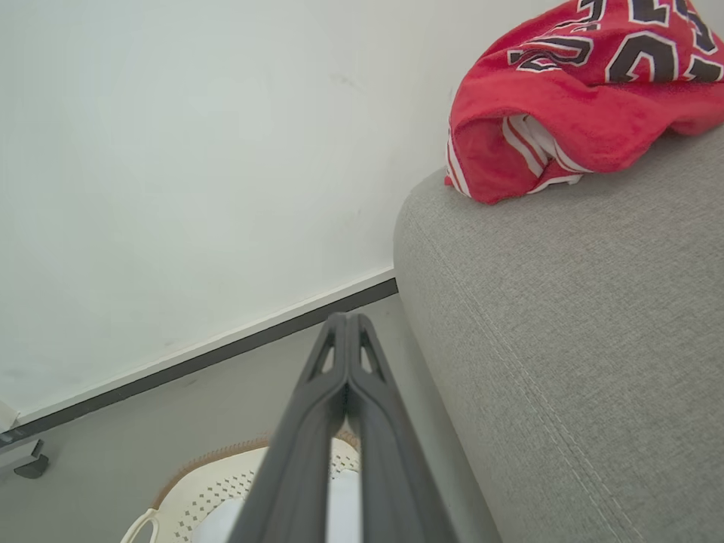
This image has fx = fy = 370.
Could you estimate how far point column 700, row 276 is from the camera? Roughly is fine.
18 centimetres
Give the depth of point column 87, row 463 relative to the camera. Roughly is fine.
72 centimetres
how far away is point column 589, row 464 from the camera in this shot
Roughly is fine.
17 centimetres
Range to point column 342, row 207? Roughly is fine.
68 centimetres
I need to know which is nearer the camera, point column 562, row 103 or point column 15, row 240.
Point column 562, row 103
